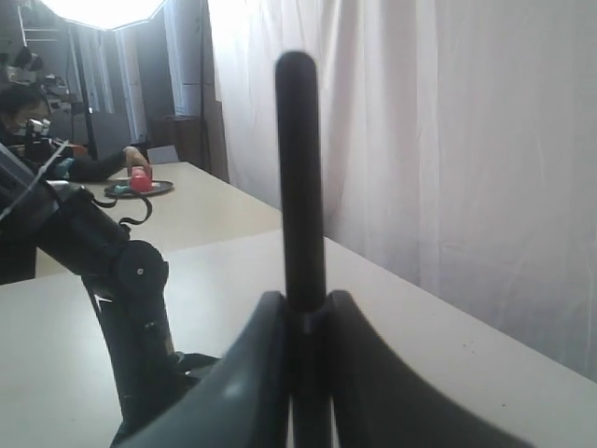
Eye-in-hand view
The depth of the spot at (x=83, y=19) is 239 centimeters.
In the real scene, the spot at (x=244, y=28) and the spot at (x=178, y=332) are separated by 157 centimeters, point to point.
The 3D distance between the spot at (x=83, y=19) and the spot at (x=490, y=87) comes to 226 centimeters.
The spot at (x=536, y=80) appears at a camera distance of 74 centimeters.
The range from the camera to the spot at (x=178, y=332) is 78 centimeters.
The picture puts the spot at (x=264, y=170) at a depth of 200 centimeters.
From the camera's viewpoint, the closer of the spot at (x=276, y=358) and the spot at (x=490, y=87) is the spot at (x=276, y=358).
